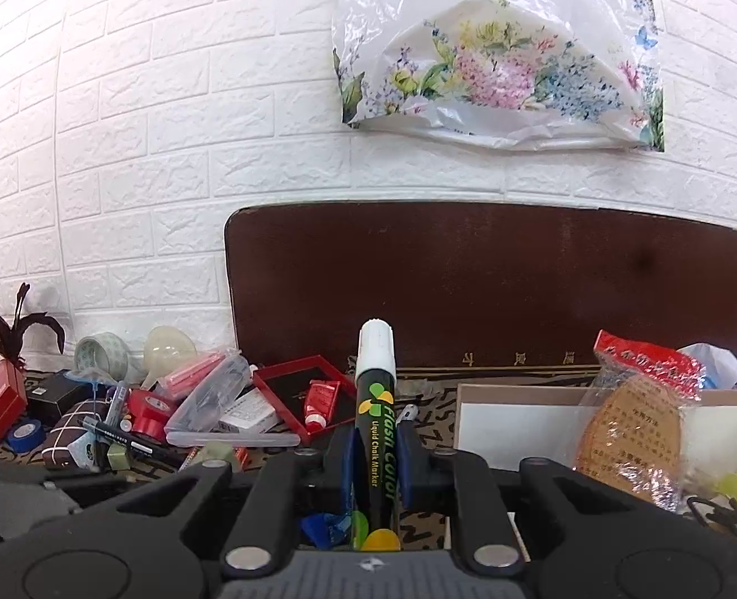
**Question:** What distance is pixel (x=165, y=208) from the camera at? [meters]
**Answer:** 0.524 meters

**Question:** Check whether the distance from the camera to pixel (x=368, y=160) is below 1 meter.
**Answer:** Yes

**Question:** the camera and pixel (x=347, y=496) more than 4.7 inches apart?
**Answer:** No

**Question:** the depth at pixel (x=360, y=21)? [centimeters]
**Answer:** 41.6 centimeters

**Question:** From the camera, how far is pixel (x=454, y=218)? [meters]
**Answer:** 0.498 meters

